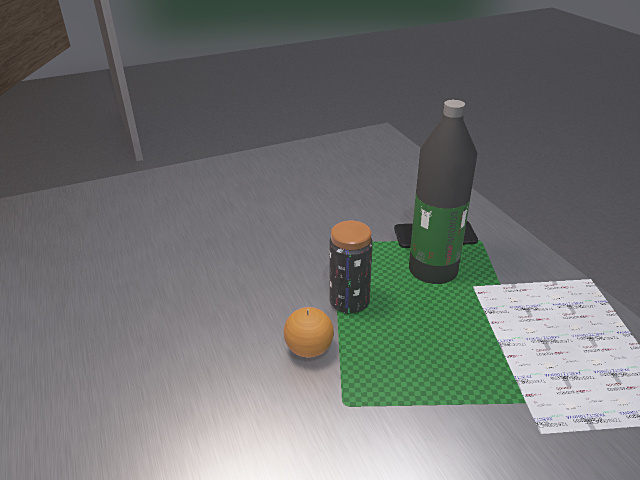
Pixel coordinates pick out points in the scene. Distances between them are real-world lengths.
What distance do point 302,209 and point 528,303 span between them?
0.487 m

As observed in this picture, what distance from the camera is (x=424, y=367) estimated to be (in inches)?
32.66

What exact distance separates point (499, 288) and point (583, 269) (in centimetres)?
177.3

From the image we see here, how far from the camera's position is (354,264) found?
86.0 centimetres

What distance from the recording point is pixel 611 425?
2.439 ft

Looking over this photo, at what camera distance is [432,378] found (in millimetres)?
812

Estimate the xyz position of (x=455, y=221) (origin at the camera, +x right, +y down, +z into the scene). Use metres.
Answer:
(0.218, -0.030, 0.911)

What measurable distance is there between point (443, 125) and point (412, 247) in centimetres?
22.9

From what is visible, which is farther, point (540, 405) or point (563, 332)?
point (563, 332)

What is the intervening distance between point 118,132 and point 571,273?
11.111ft

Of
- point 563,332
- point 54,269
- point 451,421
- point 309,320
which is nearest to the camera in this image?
point 451,421

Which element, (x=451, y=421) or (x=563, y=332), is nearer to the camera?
(x=451, y=421)

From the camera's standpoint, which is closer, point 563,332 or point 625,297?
point 563,332

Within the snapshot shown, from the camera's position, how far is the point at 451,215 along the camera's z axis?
901 mm

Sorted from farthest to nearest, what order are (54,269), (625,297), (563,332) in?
(625,297)
(54,269)
(563,332)

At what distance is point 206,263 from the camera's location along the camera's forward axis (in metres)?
1.041

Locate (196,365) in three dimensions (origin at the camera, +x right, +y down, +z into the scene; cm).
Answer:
(-18.3, 18.6, 84.0)

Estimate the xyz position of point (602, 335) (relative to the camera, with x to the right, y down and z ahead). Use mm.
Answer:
(438, 148, 877)

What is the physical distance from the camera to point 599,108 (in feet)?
13.060

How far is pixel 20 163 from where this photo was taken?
3.428 m

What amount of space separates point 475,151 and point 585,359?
350mm

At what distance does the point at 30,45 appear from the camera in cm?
472.3

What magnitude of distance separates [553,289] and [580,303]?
1.91 inches
